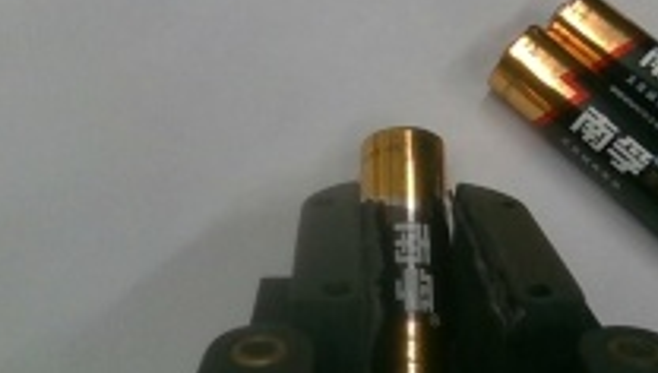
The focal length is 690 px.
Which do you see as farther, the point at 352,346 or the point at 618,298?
the point at 618,298

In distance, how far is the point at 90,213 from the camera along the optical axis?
112 millimetres

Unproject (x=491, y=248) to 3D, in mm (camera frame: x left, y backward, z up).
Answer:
(-19, -81, -7)

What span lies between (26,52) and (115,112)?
0.067 ft

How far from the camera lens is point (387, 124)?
12.5 cm

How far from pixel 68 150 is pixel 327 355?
67mm

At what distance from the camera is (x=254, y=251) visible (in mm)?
113

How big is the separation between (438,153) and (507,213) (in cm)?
1.6

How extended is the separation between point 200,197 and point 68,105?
1.14 inches

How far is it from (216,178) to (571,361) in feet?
0.223

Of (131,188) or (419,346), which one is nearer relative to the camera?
(419,346)

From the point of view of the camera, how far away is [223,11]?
5.20 inches

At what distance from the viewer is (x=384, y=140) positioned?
0.325ft

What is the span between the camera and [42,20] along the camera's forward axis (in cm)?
12.7

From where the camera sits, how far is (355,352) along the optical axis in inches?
2.79

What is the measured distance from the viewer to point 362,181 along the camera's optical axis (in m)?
0.101

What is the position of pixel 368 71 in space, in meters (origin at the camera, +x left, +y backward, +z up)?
(-0.008, -0.130, 0.022)

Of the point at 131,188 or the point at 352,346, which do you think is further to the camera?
the point at 131,188

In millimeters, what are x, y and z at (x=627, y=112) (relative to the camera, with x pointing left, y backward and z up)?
(-52, -118, 13)

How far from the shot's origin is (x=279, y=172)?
0.119 metres

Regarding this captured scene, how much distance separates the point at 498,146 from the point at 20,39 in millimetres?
89
